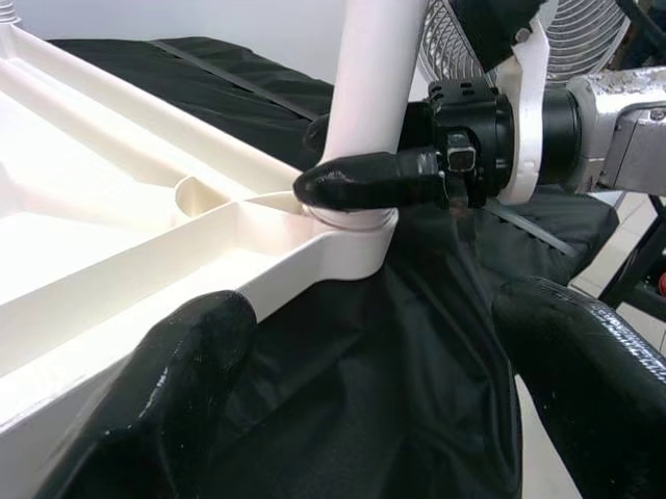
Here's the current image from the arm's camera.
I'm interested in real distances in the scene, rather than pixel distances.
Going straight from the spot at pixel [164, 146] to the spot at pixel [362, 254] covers 13.9 centimeters.
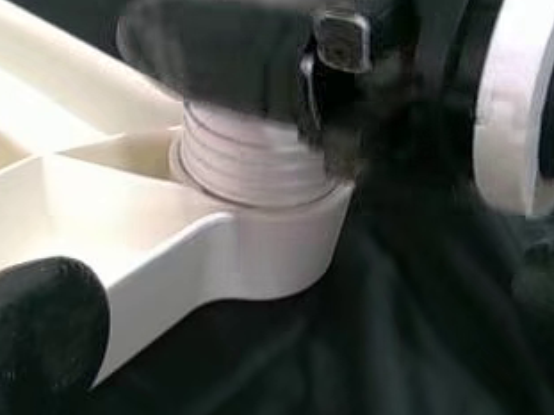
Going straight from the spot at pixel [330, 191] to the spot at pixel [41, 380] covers 11.9 centimeters.
